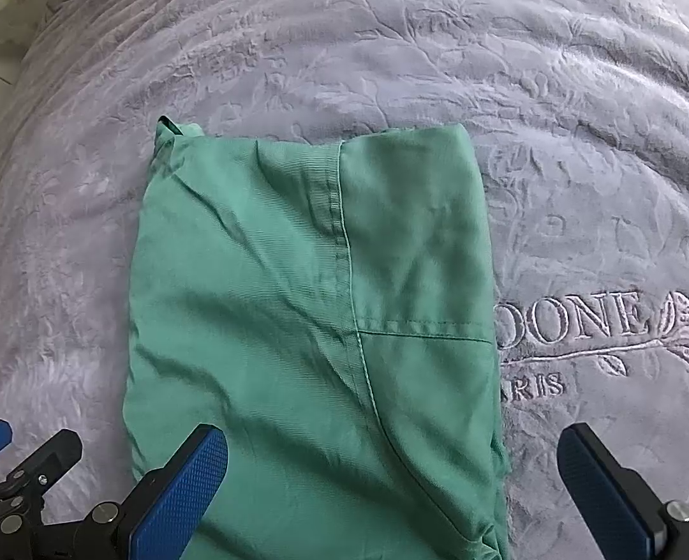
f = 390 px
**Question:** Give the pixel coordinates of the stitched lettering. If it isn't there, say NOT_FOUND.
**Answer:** (580, 327)

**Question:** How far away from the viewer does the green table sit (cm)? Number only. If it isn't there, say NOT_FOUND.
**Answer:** NOT_FOUND

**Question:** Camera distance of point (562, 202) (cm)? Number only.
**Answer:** 21.9

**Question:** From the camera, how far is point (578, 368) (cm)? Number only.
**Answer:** 18.8

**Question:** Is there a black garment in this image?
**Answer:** No.

